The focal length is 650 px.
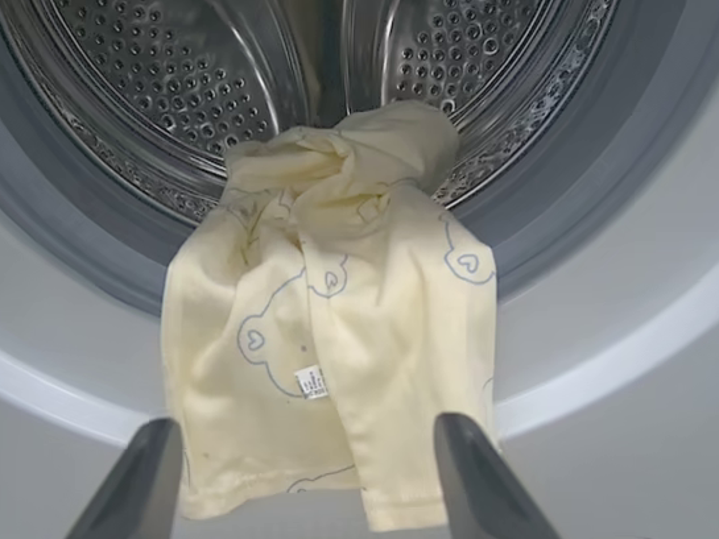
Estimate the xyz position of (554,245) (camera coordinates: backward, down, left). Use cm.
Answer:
(-29.8, -1.0, -8.6)

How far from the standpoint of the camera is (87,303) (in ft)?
0.98

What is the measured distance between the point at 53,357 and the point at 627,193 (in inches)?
10.82

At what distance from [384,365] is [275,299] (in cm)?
5.7

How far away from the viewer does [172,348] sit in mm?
296

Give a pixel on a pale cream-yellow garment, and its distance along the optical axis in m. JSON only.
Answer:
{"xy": [330, 322], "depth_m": 0.285}

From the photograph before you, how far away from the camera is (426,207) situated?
1.013ft

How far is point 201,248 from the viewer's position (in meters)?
0.29

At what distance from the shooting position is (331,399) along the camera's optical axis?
0.963ft

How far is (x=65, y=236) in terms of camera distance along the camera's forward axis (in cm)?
28.5

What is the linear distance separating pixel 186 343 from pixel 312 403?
66 millimetres

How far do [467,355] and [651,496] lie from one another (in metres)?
0.19

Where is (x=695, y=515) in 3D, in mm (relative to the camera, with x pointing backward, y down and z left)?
(-403, 155, -212)

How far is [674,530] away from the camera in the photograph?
411 mm

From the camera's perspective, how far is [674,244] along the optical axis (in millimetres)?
304

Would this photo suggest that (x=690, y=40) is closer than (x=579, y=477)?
Yes
